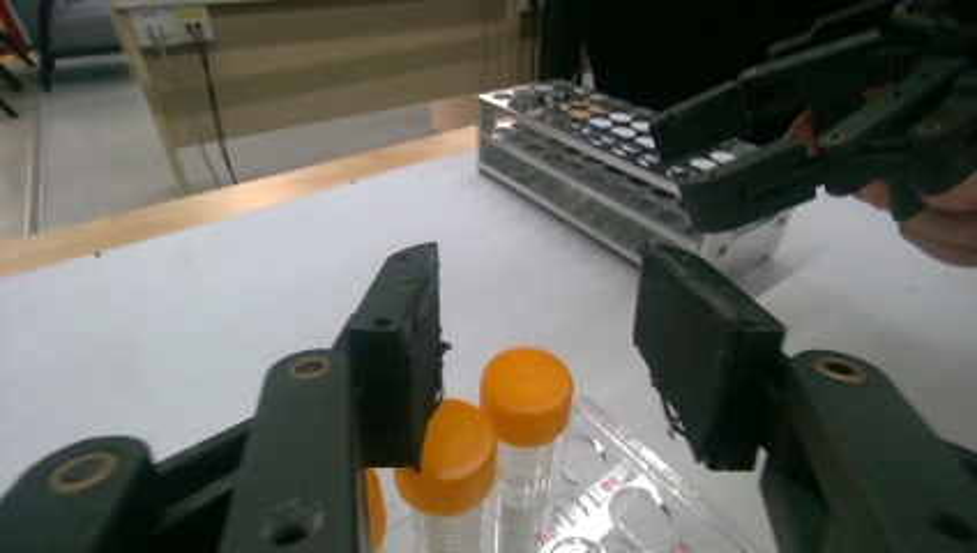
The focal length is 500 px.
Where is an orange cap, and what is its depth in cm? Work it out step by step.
Location: (526, 381)
Opposite edges: (526, 349), (526, 445)
Apparent size = 445 - 349 = 96 px
Physical size: about 2.2 cm
Distance from the camera = focal length * physical size / apparent size = 500 * 2.2 / 96 = 11.5 cm
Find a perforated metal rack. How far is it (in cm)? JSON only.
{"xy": [565, 139], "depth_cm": 36.6}
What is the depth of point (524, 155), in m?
0.41
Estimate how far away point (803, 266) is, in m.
0.36
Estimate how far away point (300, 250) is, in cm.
36.9
